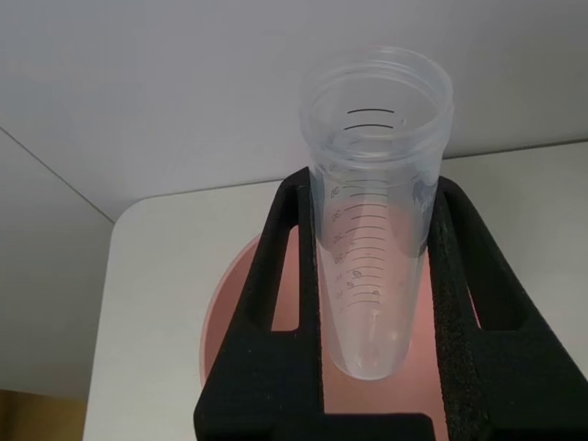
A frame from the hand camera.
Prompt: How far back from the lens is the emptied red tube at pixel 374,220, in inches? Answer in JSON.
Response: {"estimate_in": 4.2}

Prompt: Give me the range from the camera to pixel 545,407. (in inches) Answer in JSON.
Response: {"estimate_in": 2.5}

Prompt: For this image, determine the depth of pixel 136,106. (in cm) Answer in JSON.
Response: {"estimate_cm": 27.7}

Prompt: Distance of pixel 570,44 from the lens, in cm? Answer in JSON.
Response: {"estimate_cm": 25.2}

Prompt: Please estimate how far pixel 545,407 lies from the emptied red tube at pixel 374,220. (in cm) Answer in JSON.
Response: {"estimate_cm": 5.4}

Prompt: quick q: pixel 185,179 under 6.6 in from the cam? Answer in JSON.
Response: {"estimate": false}

